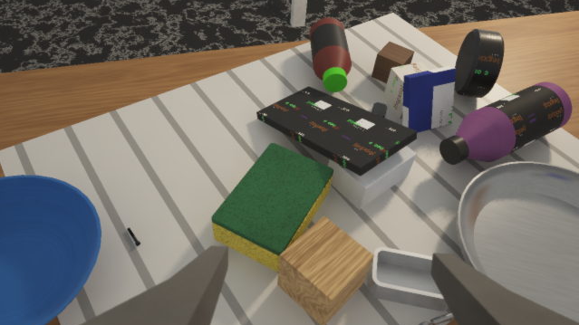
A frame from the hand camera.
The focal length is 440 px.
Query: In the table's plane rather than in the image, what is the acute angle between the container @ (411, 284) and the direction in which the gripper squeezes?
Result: 9 deg
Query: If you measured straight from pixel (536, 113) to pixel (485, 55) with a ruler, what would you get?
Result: 9 centimeters
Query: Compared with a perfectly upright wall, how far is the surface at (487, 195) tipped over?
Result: 64 deg
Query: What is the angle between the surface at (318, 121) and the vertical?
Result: 73 deg
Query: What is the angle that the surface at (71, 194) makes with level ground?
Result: 60 deg
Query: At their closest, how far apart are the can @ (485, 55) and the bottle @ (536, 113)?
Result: 2 centimeters
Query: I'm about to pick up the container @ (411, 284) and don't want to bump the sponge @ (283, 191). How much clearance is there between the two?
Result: 7 centimeters
